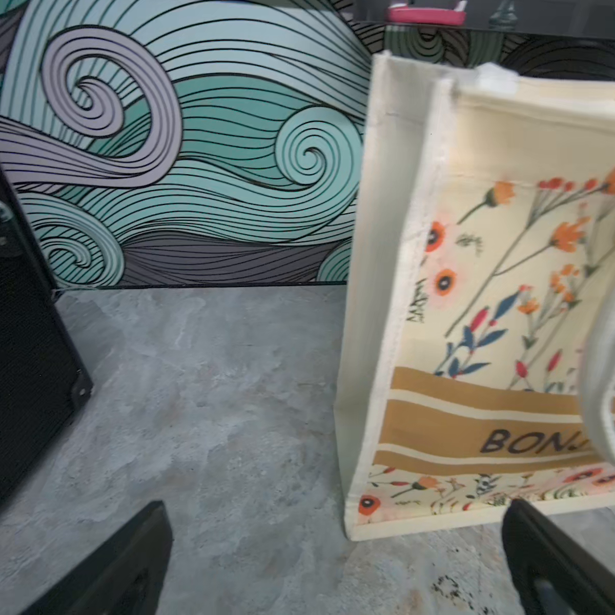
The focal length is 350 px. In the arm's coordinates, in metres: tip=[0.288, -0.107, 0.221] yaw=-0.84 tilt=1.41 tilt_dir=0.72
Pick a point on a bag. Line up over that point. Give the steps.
Bag: pixel (515, 404)
Going straight down, the gripper lands: below the image
Error right in the image ≈ 0.121 m
Error up in the image ≈ 0.101 m
Image right, in the arm's axes = (cos(yaw), sin(yaw)) = (cos(-0.84), sin(-0.84)) = (0.667, -0.745)
Image up, in the arm's axes = (-sin(yaw), cos(yaw)) = (0.745, 0.667)
Move = error right * image right + error up * image up = 0.121 * (0.667, -0.745) + 0.101 * (0.745, 0.667) = (0.156, -0.023) m
New position = tip + move = (0.288, -0.107) + (0.156, -0.023) = (0.444, -0.130) m
Distance to move = sqrt(0.156^2 + (-0.023)^2) = 0.158 m
Lined up to begin with (within 0.02 m)? 0.158 >= 0.02, so no
